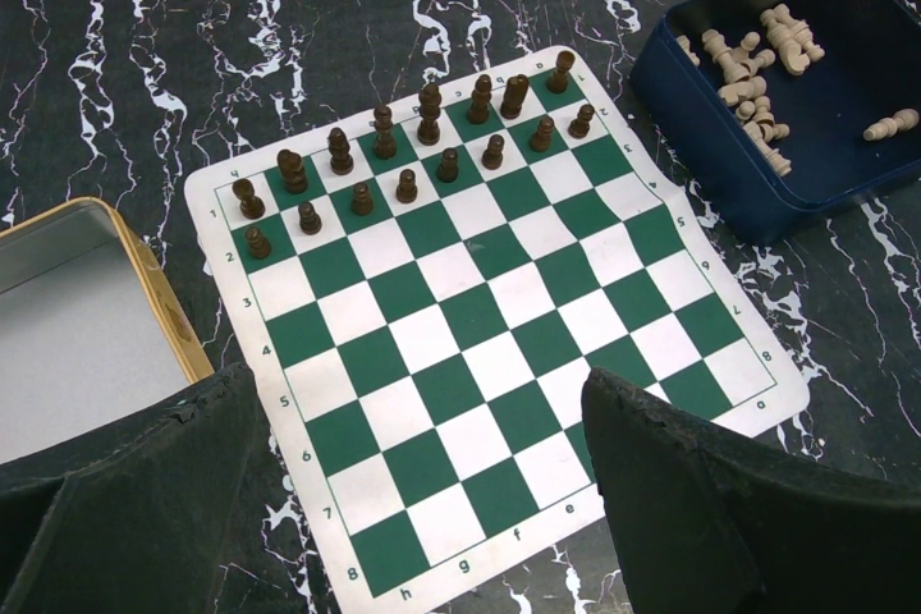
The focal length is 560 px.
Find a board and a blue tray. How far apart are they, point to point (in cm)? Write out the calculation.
Board: pixel (430, 319), depth ≈ 37.4 cm
Blue tray: pixel (885, 70), depth ≈ 43.7 cm
Offset across the image ≈ 41.5 cm
Depth offset = 43.7 - 37.4 = 6.3 cm
Distance = sqrt(offset across the image^2 + depth offset^2) = sqrt(41.5^2 + 6.3^2) = 42.0 cm
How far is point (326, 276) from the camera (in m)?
0.381
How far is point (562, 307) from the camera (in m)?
0.381
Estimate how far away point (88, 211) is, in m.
0.343
